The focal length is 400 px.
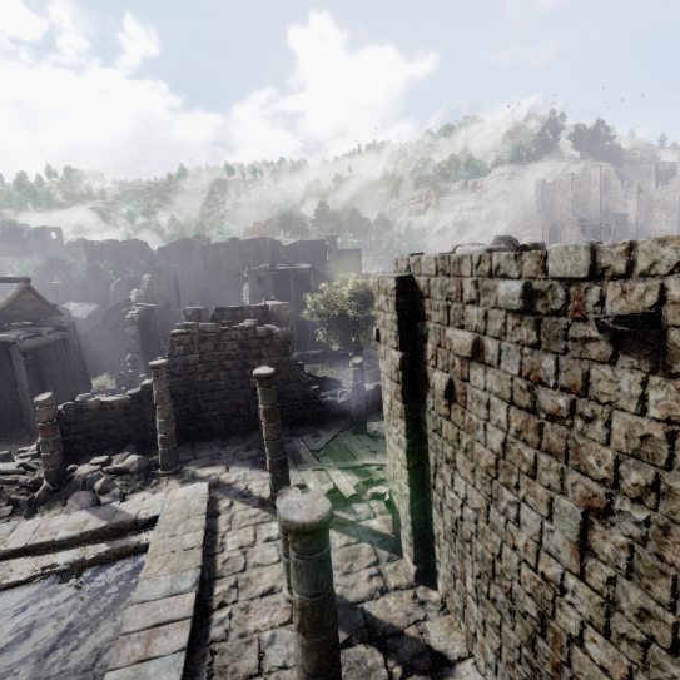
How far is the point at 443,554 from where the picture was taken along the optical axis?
7.93 meters

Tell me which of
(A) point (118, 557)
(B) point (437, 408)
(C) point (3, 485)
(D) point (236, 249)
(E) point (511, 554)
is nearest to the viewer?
(E) point (511, 554)

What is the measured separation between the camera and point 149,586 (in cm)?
873

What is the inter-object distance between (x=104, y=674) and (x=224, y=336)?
36.5 feet

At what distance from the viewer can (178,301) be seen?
46.8 metres

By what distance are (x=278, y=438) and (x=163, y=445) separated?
5.14 metres

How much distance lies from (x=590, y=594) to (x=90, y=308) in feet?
196

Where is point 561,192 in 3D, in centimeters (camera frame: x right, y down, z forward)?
(3763, -2517, 6593)

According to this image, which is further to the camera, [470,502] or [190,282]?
[190,282]

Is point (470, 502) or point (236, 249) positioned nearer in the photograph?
point (470, 502)

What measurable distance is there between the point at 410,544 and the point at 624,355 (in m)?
6.75

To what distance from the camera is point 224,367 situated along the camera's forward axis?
1703 centimetres

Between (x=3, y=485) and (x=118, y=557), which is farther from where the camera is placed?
(x=3, y=485)

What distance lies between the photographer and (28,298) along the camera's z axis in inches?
1011

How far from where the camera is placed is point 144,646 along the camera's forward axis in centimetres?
738

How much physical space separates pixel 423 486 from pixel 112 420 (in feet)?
43.4

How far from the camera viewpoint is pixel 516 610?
226 inches

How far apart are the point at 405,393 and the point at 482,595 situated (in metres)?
3.48

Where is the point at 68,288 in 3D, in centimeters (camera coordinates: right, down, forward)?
(-3734, -720, 5575)

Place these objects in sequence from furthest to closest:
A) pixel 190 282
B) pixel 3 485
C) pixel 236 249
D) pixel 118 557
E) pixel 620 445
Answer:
pixel 236 249 → pixel 190 282 → pixel 3 485 → pixel 118 557 → pixel 620 445

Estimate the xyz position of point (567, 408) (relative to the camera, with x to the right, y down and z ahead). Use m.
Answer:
(2.51, 0.75, 4.40)

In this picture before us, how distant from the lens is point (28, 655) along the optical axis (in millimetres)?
8115

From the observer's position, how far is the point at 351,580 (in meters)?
8.97
